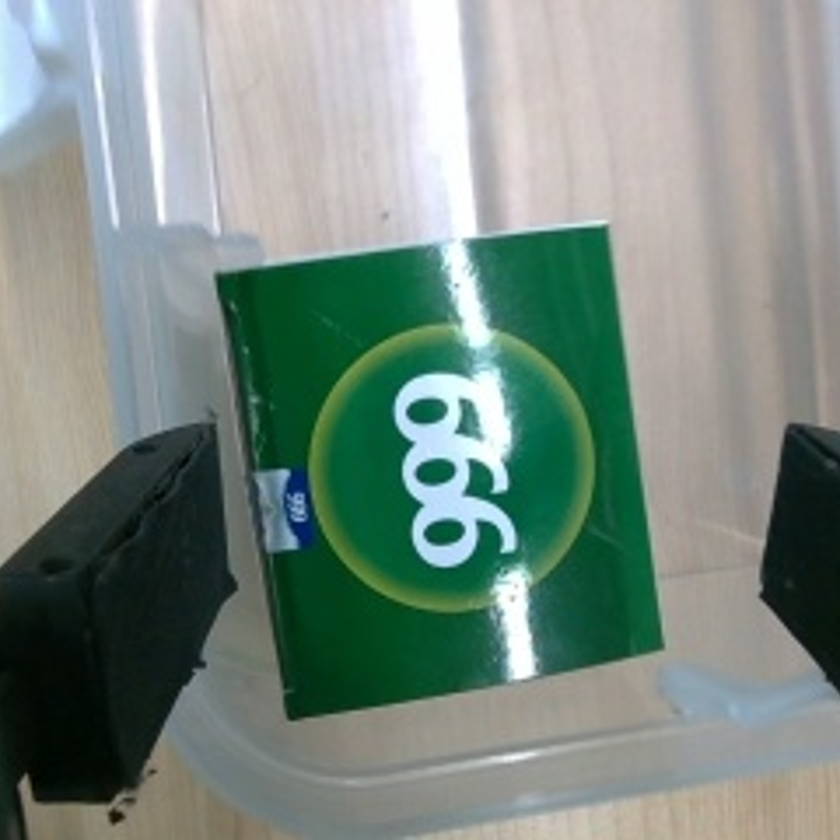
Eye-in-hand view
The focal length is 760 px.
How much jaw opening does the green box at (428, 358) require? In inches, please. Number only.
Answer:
2.8
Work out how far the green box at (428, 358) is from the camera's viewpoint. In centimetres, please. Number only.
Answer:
14.2
